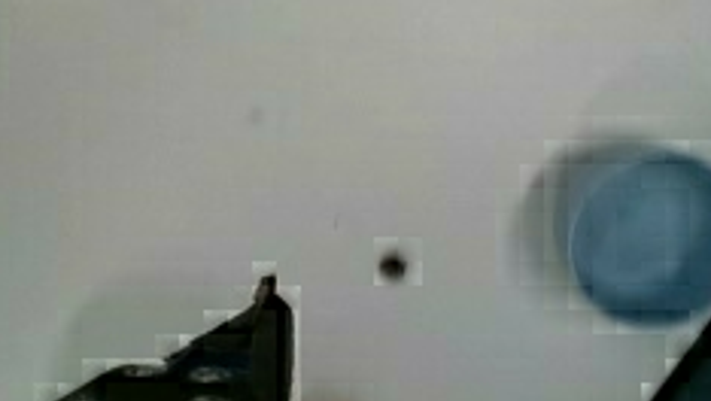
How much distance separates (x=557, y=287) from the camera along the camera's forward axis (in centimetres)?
49.3

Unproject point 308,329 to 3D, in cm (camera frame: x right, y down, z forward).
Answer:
(-2.4, 6.6, 48.4)

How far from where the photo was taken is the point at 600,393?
496mm

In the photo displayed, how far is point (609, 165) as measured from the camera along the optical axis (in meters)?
0.49

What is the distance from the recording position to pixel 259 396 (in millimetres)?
119

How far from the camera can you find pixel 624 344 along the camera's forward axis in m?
0.50

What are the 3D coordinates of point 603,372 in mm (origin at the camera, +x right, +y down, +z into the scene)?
(128, 89, 496)

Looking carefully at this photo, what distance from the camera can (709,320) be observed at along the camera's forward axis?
1.666 feet

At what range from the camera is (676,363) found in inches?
19.74

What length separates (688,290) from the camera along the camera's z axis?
19.21 inches

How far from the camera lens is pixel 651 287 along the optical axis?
49.0cm

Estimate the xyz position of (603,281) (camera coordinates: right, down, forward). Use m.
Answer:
(0.126, 0.041, 0.487)
